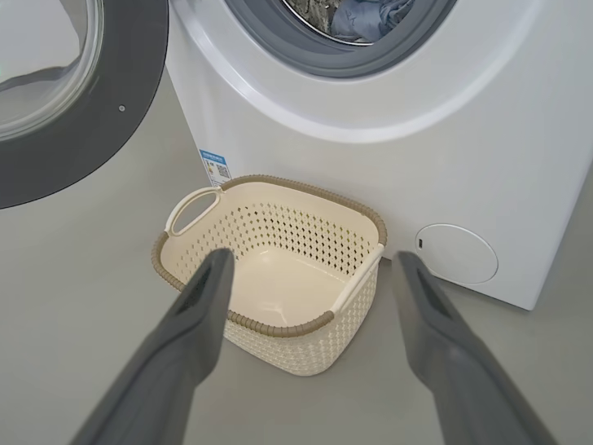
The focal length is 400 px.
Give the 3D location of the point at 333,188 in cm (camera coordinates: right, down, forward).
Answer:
(5.2, -4.7, 55.2)

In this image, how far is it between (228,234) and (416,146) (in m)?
0.33

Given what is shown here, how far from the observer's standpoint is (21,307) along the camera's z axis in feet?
2.23

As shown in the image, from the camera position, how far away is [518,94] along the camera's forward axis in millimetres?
333

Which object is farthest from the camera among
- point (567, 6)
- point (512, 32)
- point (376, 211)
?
point (376, 211)

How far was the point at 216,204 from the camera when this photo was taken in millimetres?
593

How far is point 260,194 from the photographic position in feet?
2.01

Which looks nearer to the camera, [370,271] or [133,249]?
[370,271]

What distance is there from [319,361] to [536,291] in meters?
0.26

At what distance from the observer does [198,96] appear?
0.59 m

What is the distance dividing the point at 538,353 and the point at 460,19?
1.248ft

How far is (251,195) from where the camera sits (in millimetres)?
613

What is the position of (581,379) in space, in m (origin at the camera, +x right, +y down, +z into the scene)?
(0.312, 0.172, 0.437)

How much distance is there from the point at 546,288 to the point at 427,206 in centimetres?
20.9

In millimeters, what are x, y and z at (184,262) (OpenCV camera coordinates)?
(-156, 55, 566)

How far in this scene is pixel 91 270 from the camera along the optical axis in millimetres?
711

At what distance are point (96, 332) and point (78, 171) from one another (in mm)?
257

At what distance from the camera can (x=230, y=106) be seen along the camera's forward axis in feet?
1.87

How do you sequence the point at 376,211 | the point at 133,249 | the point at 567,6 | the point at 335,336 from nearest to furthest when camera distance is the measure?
the point at 567,6 → the point at 335,336 → the point at 376,211 → the point at 133,249

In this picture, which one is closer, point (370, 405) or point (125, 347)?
point (370, 405)

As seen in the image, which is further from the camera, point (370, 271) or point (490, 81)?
point (370, 271)

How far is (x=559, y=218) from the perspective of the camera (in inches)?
15.14

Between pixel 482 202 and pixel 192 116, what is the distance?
45.2 centimetres
